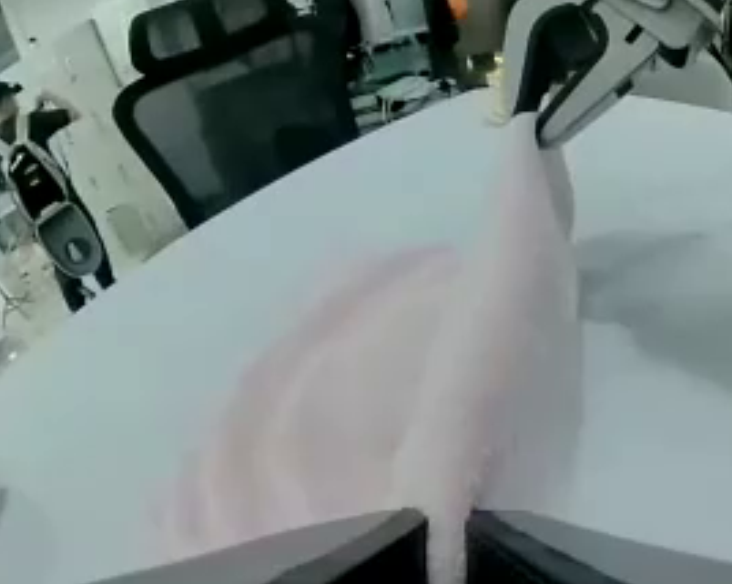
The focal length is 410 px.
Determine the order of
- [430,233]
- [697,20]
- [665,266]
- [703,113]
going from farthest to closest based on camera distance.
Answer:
[703,113], [430,233], [665,266], [697,20]

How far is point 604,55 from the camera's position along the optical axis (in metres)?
0.205

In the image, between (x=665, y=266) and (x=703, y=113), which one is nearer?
(x=665, y=266)

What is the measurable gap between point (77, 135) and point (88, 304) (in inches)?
129.60

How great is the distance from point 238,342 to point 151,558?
0.181 meters

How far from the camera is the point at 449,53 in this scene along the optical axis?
11.204ft

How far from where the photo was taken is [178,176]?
0.891m

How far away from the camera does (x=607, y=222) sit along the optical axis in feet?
1.107

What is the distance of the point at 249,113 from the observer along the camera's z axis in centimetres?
89.1

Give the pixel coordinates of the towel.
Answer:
[476, 339]

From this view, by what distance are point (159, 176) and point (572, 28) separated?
2.897 feet

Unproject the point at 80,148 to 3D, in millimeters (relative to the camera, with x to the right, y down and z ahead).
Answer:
(-2283, -1119, 2959)

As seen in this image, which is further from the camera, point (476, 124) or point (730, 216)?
point (476, 124)

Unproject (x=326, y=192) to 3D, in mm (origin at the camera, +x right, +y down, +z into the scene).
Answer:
(-56, -136, 560)

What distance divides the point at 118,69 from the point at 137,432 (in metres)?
3.530

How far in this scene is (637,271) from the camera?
0.279 metres

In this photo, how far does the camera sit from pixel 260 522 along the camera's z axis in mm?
224

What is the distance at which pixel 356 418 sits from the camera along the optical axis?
0.258 m
